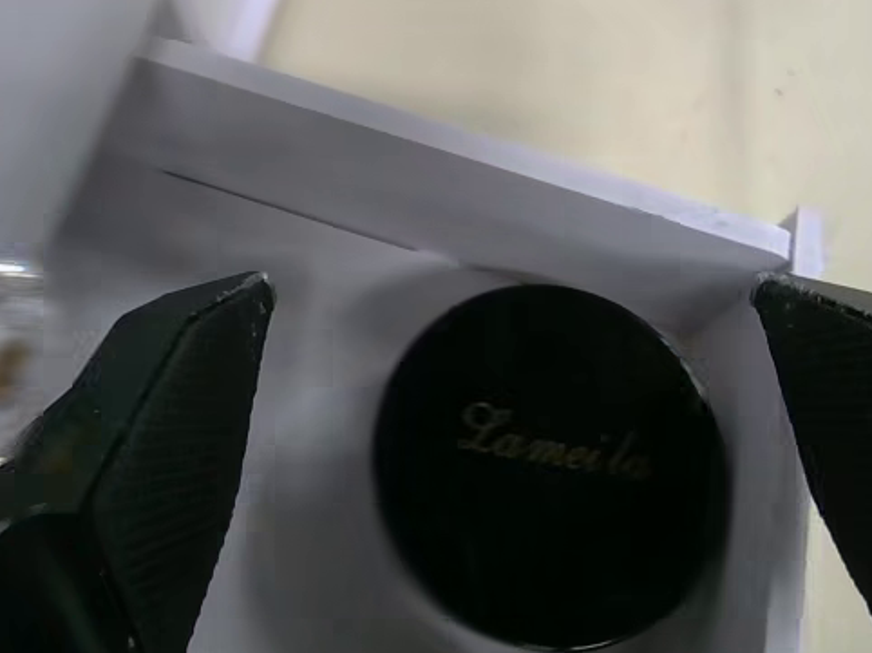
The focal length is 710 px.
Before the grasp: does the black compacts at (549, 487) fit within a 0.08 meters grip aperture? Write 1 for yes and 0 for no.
1
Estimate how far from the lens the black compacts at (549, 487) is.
It's roughly 8.5 centimeters from the lens.
